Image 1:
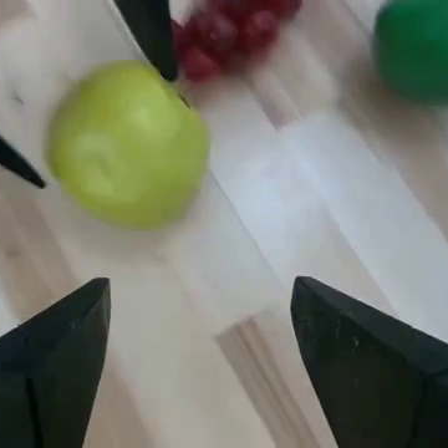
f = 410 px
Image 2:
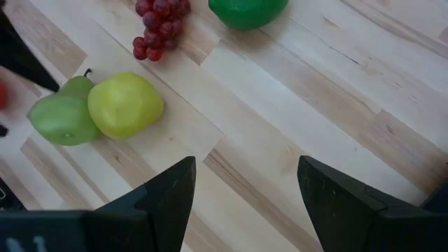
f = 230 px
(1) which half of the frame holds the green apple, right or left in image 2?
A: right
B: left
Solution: B: left
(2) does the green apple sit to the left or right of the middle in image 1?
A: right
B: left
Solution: B: left
